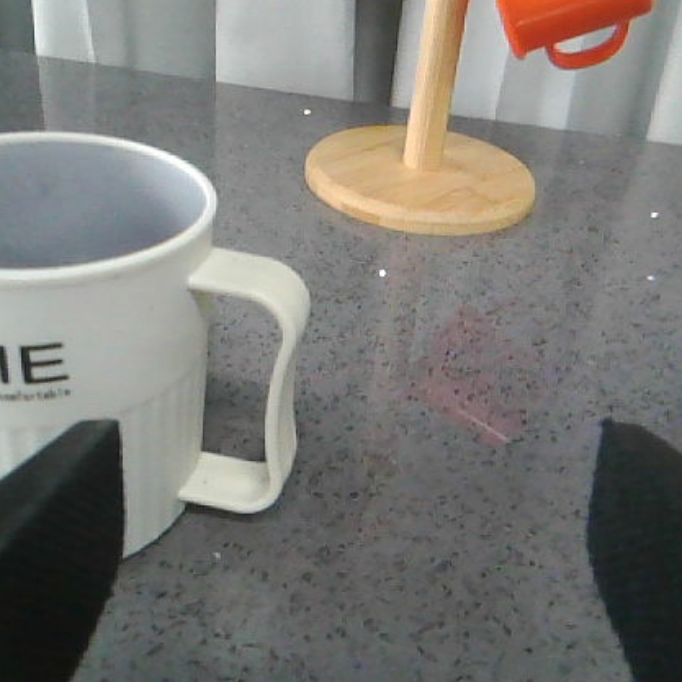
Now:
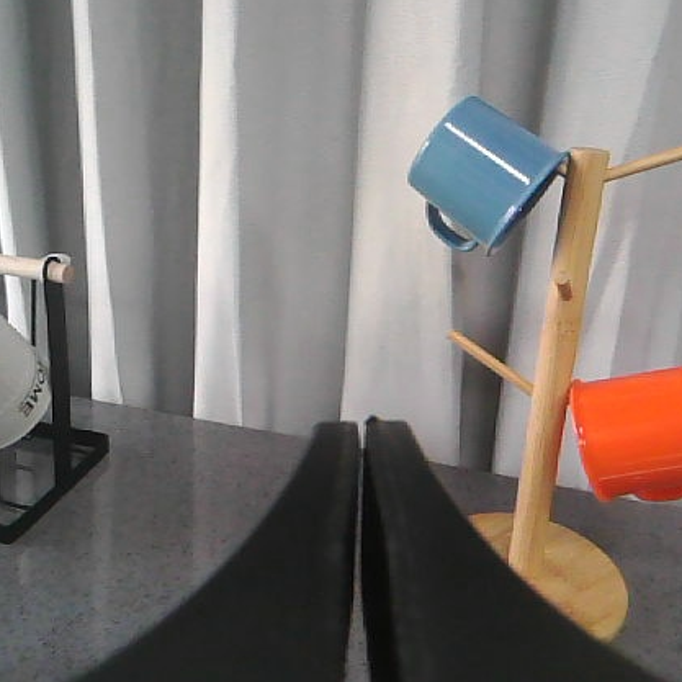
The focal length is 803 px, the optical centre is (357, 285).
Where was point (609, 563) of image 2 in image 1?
[517, 162]
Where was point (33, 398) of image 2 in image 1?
out of view
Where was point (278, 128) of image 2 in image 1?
out of view
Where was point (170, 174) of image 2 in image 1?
out of view
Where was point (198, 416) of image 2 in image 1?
[41, 53]
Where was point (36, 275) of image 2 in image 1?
out of view
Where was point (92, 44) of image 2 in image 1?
out of view
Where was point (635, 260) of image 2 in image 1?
out of view
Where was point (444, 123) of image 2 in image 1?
out of view
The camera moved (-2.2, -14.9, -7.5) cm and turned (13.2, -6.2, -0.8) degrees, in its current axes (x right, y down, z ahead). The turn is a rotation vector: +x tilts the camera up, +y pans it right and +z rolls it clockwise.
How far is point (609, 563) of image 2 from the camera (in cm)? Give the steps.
In image 1: (517, 162)
Lens distortion: small
Corrected for the turn = (517, 162) rotated by (-13.2, 6.2, 0.8) degrees = (609, 350)
Shift in y = 350 - 563 = -213 px
Pixels from centre = 350 - 285 = 65 px
Depth = (focal length · move down - pixels from centre · move ahead) / shift = (803 · (-14.9) - 65 · (-7.5)) / (-213) = (-11964.7 - (-487.5)) / (-213) = -11477.2 / (-213) = 53.9 cm
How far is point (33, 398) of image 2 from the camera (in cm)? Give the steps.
In image 1: out of view, so can't triangulate
Depth ≈ 55.1 cm
